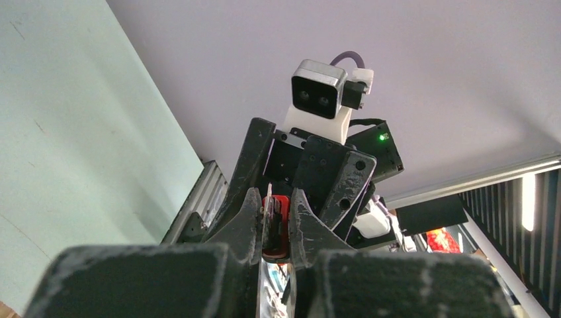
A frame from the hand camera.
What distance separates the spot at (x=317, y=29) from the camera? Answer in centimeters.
~65.1 cm.
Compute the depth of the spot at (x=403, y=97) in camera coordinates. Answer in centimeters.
~70.7 cm.
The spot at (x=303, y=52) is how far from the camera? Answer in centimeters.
~67.9 cm.
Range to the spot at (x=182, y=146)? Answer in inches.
~27.9 in.
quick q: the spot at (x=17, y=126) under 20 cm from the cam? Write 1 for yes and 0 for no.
0
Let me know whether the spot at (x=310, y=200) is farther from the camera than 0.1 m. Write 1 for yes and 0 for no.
1
